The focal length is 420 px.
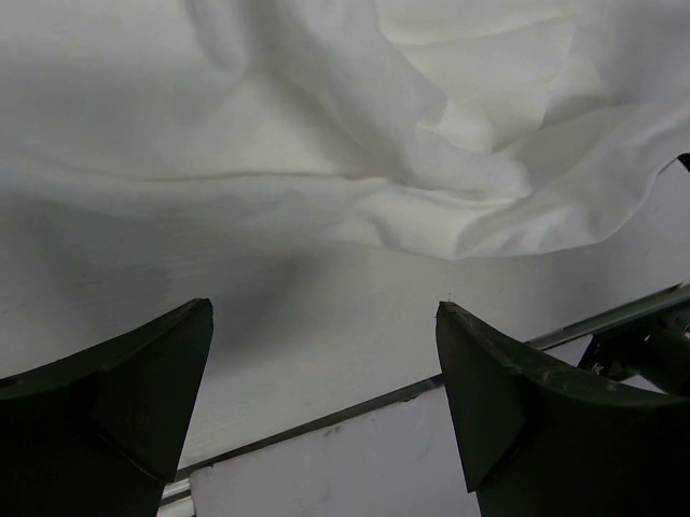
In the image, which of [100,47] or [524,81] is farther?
[524,81]

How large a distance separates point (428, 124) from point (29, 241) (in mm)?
175

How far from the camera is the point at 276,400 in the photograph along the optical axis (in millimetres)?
256

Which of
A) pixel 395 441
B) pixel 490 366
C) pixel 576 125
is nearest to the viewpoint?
pixel 490 366

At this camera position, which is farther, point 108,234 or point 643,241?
point 643,241

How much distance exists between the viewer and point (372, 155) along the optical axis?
199 mm

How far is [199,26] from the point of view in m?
0.143

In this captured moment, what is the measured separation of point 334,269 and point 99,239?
4.36 inches

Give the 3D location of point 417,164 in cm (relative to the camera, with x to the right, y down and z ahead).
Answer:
(4.0, -4.8, 20.8)

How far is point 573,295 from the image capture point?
1.184ft

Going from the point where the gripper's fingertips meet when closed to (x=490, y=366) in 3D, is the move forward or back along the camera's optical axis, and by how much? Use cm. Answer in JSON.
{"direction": "back", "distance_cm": 5.5}

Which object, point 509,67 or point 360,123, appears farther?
point 509,67

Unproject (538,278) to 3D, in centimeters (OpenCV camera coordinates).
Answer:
(15.4, 1.2, 32.2)

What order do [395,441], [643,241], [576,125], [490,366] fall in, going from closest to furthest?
[490,366] < [576,125] < [395,441] < [643,241]

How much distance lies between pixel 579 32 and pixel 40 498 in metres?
0.283

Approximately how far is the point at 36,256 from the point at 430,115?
17.7cm

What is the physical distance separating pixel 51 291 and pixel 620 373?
534 mm

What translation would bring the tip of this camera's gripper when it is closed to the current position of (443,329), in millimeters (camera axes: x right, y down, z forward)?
(40, 5, -11)

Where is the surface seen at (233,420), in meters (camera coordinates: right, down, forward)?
(-0.061, 0.093, 0.248)

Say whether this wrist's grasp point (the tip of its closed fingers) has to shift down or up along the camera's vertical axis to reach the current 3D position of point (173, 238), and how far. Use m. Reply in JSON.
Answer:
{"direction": "up", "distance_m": 0.027}

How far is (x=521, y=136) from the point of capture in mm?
239

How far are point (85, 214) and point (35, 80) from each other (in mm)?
47

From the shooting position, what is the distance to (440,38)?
0.611 feet

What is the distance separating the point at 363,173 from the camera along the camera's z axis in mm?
203

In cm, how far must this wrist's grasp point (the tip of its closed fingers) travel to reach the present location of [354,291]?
9.1

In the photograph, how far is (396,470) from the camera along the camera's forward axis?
361 millimetres

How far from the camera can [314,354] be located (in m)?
0.251
